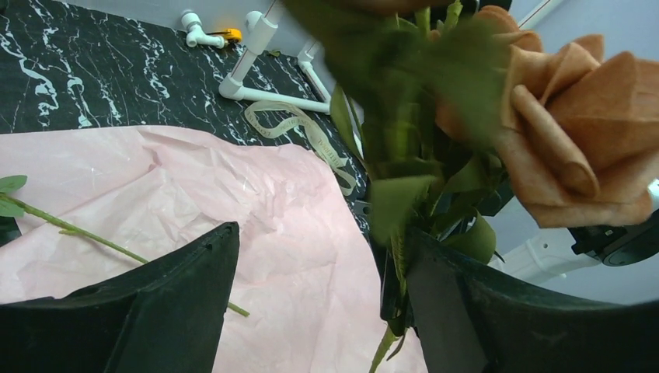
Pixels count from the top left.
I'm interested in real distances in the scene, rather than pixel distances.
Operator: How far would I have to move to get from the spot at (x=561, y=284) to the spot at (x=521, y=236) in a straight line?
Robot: About 0.132 meters apart.
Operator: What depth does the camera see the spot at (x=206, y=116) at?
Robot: Looks like 0.617 meters.
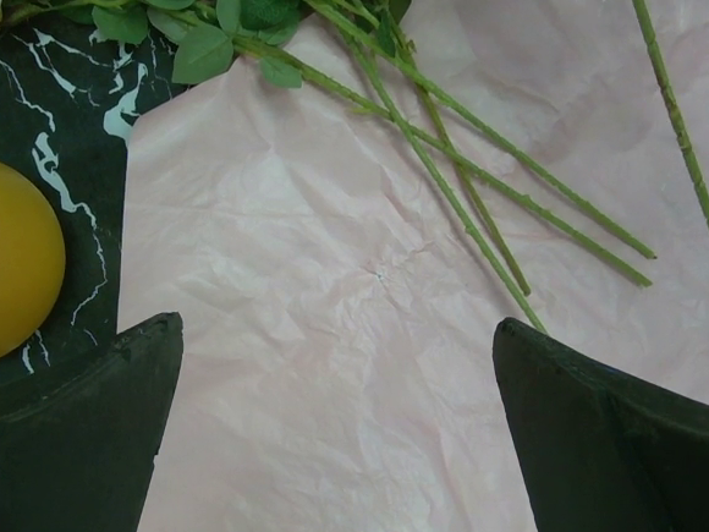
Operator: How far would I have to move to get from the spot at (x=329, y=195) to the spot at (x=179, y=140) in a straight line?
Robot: About 0.096 meters apart.
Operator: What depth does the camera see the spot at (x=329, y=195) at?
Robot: Looks like 0.333 meters.
